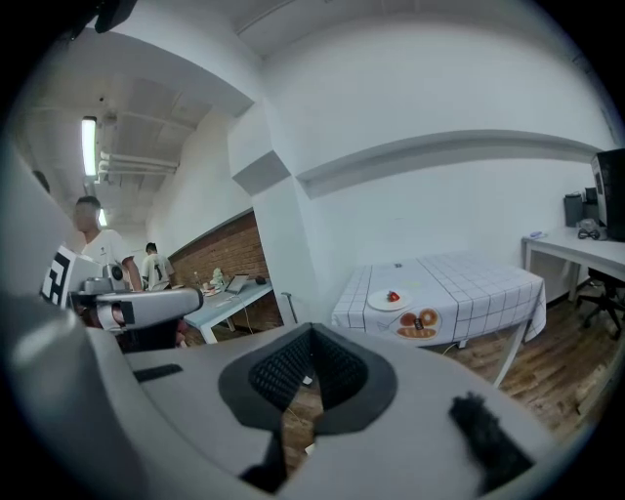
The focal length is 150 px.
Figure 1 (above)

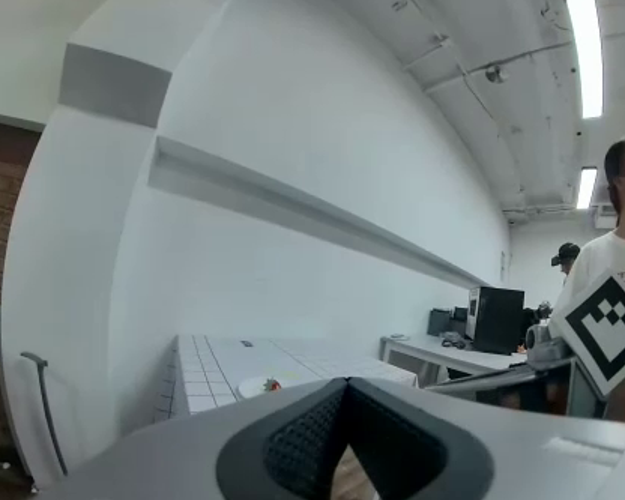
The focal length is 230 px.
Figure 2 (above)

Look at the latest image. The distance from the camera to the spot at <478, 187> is 81 in.
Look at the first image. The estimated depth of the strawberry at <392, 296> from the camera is 18 in.
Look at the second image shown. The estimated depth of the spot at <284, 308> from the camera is 37 in.
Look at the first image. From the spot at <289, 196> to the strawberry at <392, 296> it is 25 in.
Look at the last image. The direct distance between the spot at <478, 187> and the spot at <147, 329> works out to 114 in.
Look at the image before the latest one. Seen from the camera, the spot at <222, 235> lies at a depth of 47 in.
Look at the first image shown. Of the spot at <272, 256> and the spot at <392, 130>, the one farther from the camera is the spot at <272, 256>.
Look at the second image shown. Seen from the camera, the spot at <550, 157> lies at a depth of 71 in.
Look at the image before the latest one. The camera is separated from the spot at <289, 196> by 28 in.
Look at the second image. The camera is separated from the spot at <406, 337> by 57 in.
